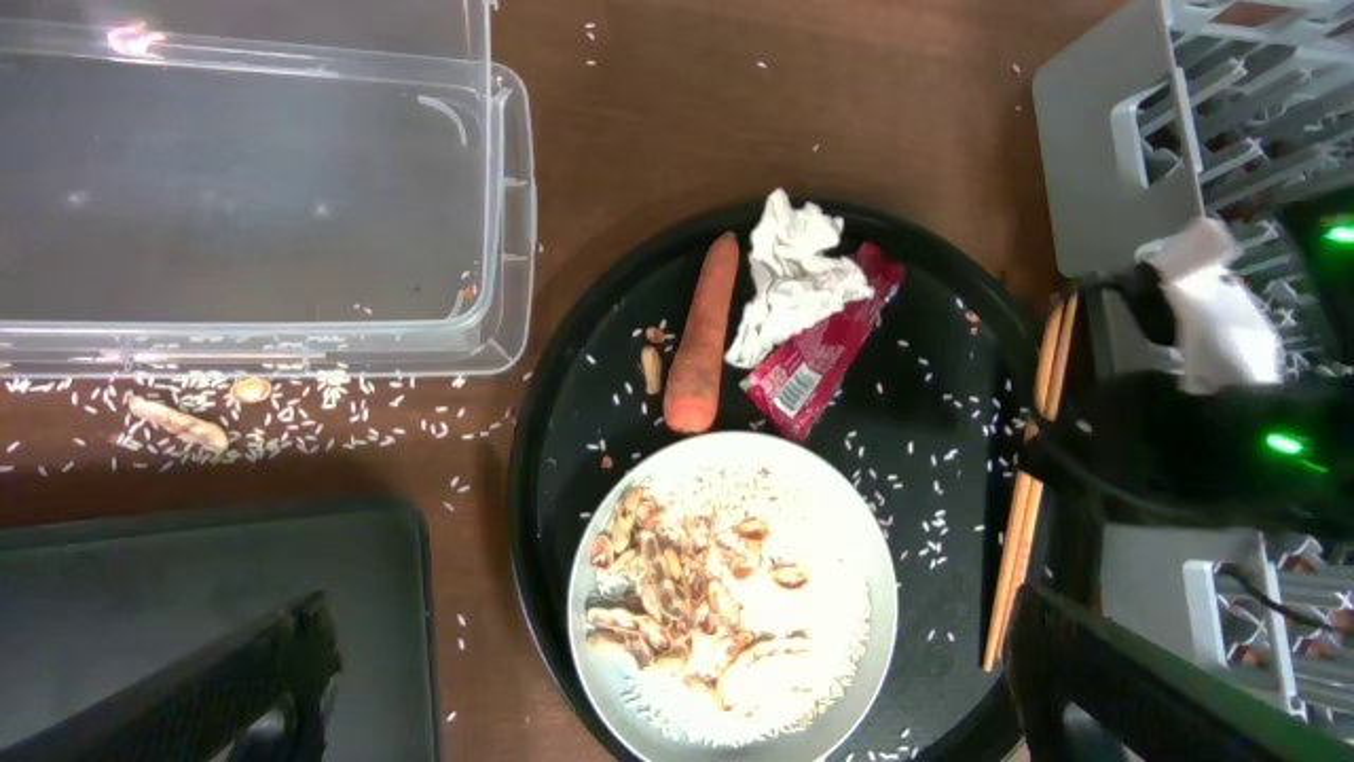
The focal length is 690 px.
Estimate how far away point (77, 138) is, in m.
0.362
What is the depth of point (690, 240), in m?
0.413
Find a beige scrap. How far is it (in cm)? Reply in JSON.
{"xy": [199, 432], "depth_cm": 35.3}
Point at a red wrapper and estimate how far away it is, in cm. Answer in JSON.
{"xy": [792, 384], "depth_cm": 41.5}
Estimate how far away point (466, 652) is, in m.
0.362
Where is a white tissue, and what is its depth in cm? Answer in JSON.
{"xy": [807, 282], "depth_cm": 40.9}
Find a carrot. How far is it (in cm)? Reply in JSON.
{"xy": [699, 363], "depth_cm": 38.6}
